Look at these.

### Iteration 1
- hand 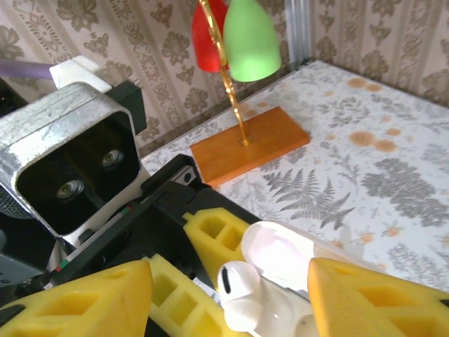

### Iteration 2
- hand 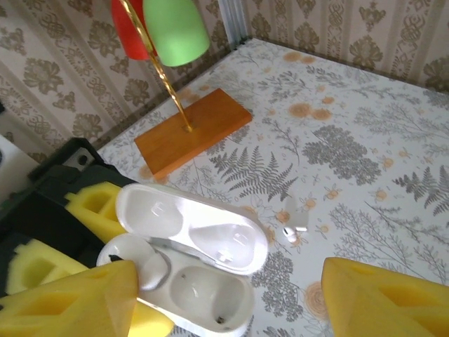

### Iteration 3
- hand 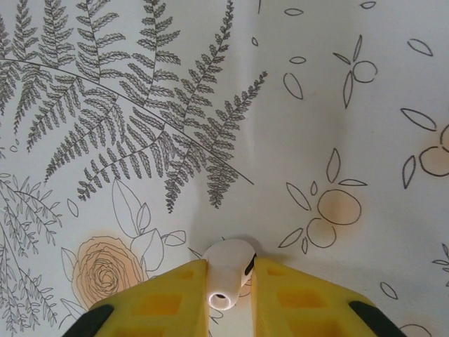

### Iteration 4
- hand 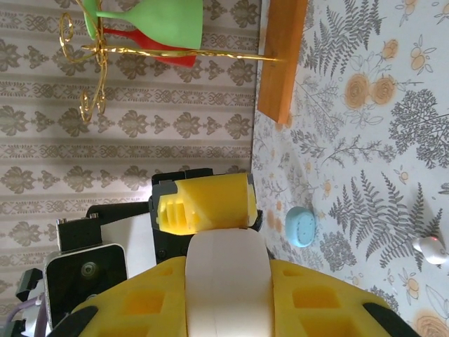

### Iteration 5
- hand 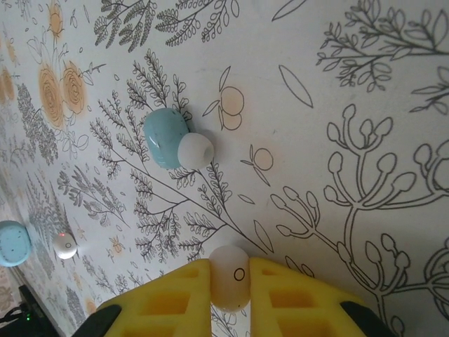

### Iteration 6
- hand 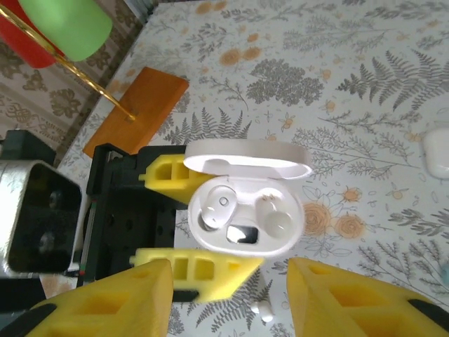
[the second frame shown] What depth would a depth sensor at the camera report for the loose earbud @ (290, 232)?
Somewhere near 36.3 cm.
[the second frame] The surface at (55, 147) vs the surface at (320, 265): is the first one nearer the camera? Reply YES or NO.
NO
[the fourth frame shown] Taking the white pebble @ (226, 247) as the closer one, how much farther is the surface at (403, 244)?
Close to 17.3 cm.
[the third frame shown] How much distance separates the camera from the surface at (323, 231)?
Maybe 8.7 cm.
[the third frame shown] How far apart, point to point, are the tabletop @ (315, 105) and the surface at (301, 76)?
1.0 cm
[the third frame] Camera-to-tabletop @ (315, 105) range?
The depth is 8.6 cm.
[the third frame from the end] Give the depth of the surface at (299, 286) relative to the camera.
Looks like 7.0 cm.
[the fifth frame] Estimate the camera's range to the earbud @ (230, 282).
8.7 cm or so.
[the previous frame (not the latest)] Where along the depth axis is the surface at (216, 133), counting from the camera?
That's 9.2 cm.
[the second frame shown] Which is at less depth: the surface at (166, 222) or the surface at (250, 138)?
It looks like the surface at (166, 222) is nearer.
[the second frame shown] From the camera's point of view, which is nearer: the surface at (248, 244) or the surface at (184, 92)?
That's the surface at (248, 244).
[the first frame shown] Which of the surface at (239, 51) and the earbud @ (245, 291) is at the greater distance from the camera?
The surface at (239, 51), by depth.
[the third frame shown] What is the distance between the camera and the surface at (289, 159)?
The surface at (289, 159) sits about 9.0 cm away.
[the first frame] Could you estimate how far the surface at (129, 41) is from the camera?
It's 54.7 cm away.
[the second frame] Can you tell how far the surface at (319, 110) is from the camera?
Somewhere near 50.0 cm.
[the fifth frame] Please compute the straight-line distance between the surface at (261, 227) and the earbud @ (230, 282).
It's about 2.0 cm.
